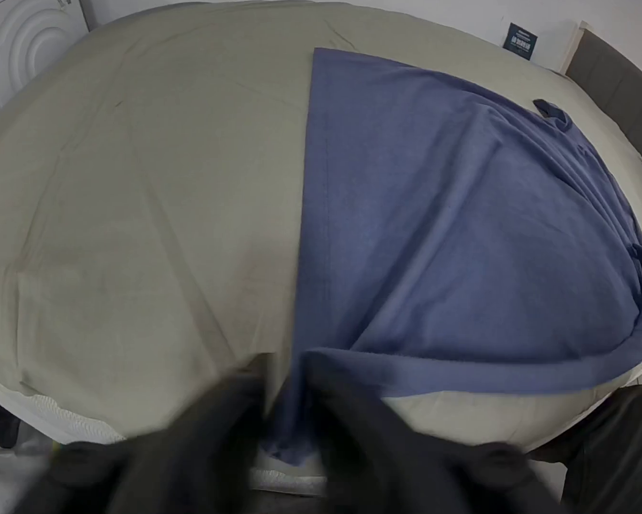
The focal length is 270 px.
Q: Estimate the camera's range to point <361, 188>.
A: About 217 mm
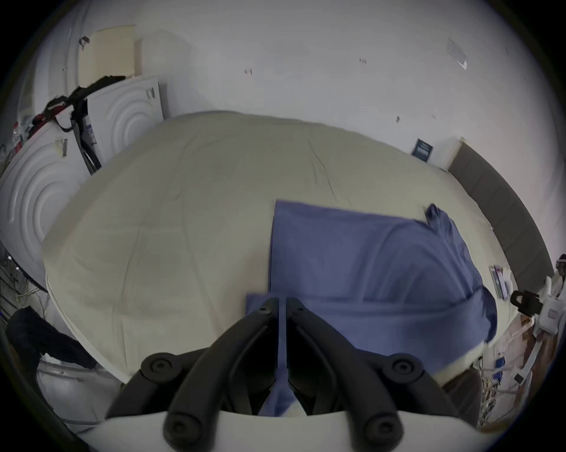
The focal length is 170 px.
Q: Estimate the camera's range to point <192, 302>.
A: About 196 mm
